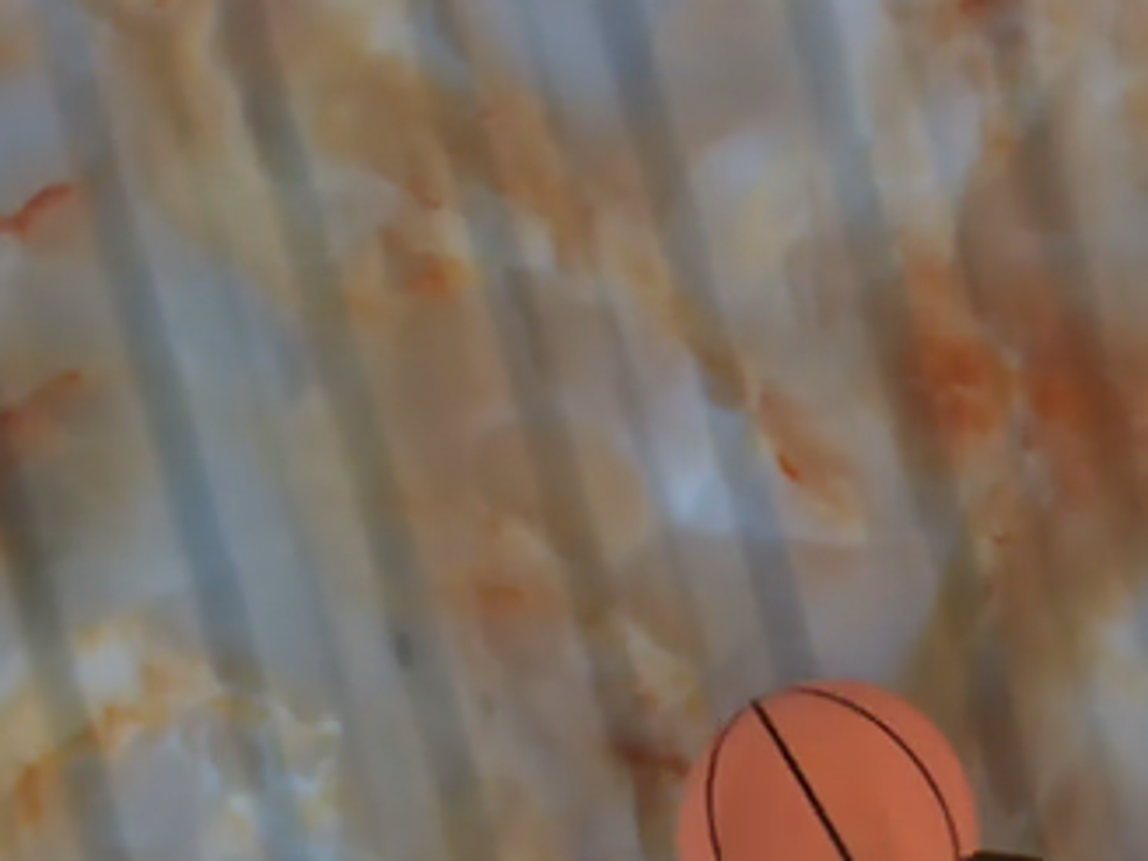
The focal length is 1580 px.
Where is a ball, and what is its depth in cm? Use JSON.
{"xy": [827, 817], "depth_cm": 29.8}
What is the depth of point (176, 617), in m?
0.35
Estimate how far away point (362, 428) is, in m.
0.35
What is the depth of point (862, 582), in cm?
35.0
